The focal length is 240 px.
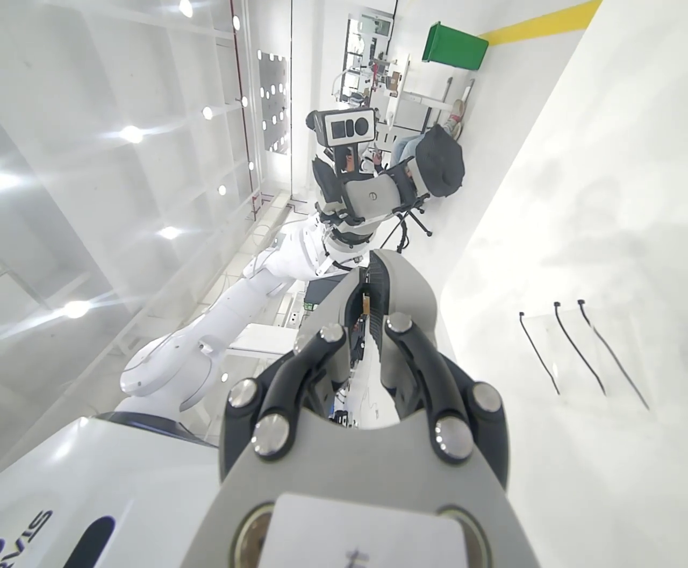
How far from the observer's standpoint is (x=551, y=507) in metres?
0.264

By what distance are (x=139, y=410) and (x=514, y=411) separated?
577 millimetres

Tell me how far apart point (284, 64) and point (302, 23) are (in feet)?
3.034

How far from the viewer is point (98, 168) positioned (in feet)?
10.800

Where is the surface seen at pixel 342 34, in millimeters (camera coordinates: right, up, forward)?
(-522, 5456, 5668)

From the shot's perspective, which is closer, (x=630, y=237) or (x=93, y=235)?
(x=630, y=237)

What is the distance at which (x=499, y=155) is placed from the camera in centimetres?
159.1

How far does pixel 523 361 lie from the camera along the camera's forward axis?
0.333 meters

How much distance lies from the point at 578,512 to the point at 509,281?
26.7 cm

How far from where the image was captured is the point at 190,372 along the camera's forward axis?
45.1cm

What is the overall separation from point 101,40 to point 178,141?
54.37 inches

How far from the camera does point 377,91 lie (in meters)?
2.622

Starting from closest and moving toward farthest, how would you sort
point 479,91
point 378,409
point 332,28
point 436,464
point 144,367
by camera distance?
point 436,464 < point 144,367 < point 479,91 < point 378,409 < point 332,28

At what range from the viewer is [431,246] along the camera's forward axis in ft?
8.179

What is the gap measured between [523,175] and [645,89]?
0.520ft

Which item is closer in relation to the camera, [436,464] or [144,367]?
[436,464]

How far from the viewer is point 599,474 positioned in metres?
0.227

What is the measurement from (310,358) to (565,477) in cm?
35.3

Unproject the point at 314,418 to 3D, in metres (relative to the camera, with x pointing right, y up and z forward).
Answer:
(-0.013, -0.040, 0.063)

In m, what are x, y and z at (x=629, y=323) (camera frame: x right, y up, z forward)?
(0.248, -0.054, 0.225)

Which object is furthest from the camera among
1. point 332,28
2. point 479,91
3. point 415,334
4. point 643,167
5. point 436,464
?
point 332,28

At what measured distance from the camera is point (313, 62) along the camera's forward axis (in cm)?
592.1

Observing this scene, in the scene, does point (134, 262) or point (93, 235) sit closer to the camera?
point (93, 235)
